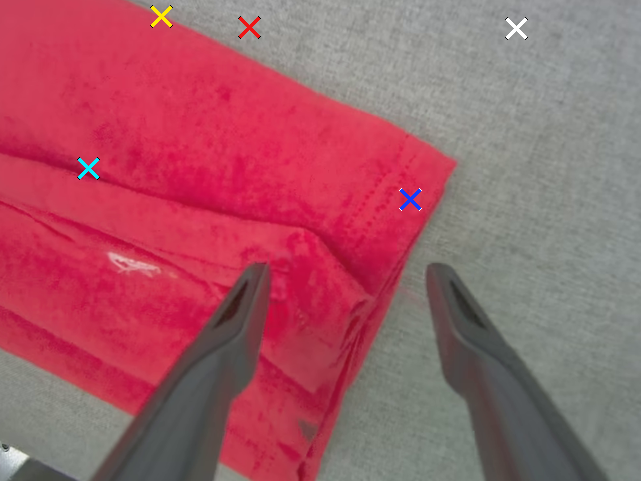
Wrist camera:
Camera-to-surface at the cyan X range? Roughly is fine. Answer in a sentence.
The camera is separated from the surface at the cyan X by 14 centimeters.
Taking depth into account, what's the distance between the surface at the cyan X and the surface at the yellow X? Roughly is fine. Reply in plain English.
Straight-line distance, the surface at the cyan X to the surface at the yellow X: 6 centimeters.
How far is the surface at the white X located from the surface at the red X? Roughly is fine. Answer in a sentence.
The surface at the white X and the surface at the red X sit about 9 centimeters from each other.
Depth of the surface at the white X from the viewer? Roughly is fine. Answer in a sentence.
Measured from the camera, the surface at the white X is 13 centimeters away.
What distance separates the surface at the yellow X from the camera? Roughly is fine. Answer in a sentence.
The camera sees the surface at the yellow X at a depth of 14 centimeters.
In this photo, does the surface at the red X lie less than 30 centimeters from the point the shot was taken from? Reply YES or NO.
YES
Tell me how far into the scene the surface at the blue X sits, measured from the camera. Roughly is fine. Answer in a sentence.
The surface at the blue X lies at roughly 13 centimeters from the camera.
